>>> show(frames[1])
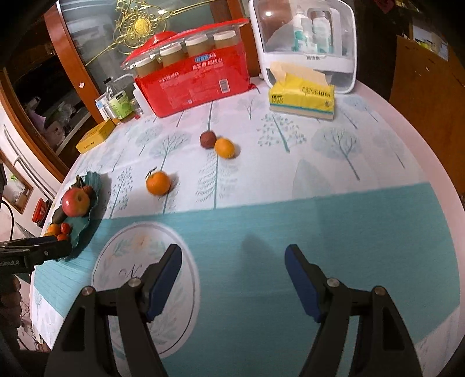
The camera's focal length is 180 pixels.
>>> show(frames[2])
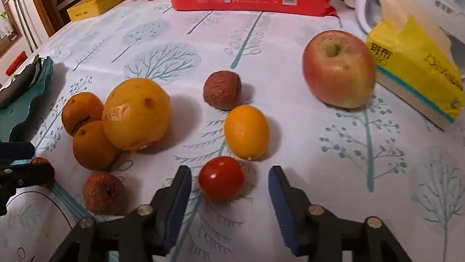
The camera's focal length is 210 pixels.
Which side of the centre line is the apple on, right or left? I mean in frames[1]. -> left
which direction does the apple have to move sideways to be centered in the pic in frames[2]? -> left
